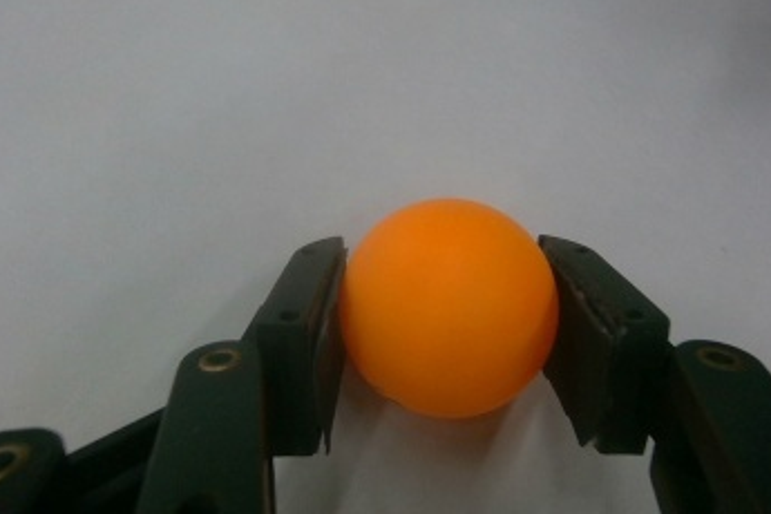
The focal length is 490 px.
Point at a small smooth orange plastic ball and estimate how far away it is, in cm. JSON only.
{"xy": [448, 307], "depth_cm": 7.0}
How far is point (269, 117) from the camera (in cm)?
14.2
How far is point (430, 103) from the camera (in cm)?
14.9
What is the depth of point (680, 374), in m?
0.063
